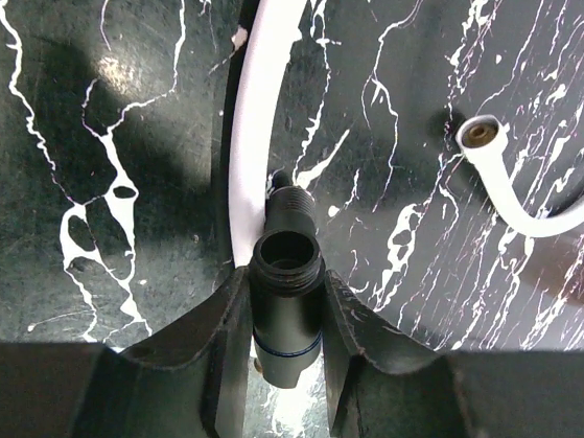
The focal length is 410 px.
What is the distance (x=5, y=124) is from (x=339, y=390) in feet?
0.373

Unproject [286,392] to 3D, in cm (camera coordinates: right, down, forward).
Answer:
(-0.3, 10.2, 23.7)

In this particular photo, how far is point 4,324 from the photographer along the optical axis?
0.440 feet

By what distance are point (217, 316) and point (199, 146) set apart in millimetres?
72

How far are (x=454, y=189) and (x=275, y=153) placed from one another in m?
0.134

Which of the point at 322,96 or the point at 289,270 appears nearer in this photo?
the point at 289,270

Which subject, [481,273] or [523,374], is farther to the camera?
[481,273]

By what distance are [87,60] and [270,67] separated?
0.057 metres

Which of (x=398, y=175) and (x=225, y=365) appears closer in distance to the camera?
(x=225, y=365)

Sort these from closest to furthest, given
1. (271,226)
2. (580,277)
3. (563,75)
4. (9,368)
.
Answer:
(9,368), (271,226), (563,75), (580,277)

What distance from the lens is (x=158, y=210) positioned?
0.148 meters

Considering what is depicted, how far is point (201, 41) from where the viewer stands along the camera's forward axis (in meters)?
0.133

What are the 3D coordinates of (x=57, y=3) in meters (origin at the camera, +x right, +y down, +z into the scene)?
(-0.063, -0.058, 0.109)

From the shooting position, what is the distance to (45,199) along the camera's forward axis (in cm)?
12.6

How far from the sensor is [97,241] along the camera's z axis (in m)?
0.140

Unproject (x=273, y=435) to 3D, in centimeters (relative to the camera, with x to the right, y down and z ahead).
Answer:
(-1.2, 13.4, 24.8)

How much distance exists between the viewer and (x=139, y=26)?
0.399ft

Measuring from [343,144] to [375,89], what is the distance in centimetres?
2.8

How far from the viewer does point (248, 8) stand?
0.137m

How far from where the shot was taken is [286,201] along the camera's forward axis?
161 millimetres

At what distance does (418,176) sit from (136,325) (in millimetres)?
160

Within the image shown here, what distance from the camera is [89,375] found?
3.3 centimetres

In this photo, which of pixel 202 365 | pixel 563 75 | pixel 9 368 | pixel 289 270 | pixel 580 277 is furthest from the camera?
pixel 580 277
